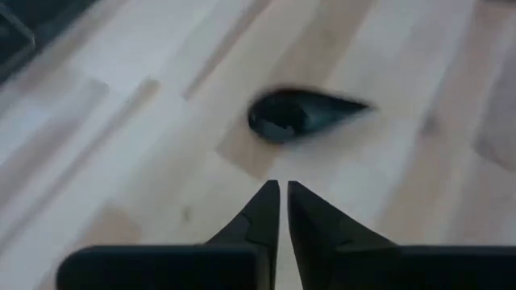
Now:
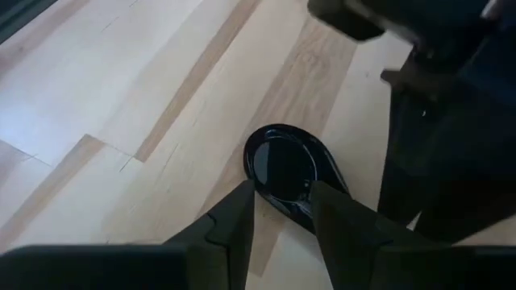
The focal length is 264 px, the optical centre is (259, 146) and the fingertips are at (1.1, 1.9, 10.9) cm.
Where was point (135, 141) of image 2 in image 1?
[182, 84]
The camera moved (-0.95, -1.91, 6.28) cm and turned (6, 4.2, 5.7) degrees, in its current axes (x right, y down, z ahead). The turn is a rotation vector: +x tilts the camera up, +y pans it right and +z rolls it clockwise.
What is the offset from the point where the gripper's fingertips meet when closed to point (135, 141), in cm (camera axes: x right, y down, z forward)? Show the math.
Same point in image 1: (182, 84)
Lens distortion: small
Corrected for the turn = (182, 84) rotated by (-6, -4.2, -5.7) degrees = (158, 120)
Parallax in x = 158 - 135 = 23 px
Pixels from centre = 158 - 259 = -101 px
Depth = (focal length × move right - pixels from centre × move ahead) / parallax = (264 × (-0.95) - (-101) × 6.28) / 23 = (-250.8 - (-634.28)) / 23 = 383.48 / 23 = 16.7 cm
Right of the camera = (x - centre x) × depth / focal length = (135 - 259) × 16.7 / 264 = -7.8 cm
Down from the camera = (y - centre y) × depth / focal length = (141 - 146) × 16.7 / 264 = -0.3 cm
From the fingertips = (right, down, depth) - fingertips = (-7.8, -0.3, 16.7) - (1.1, 1.9, 10.9) = (-8.9, -2.2, 5.8) cm
Would the fingertips close on that exact spot? no
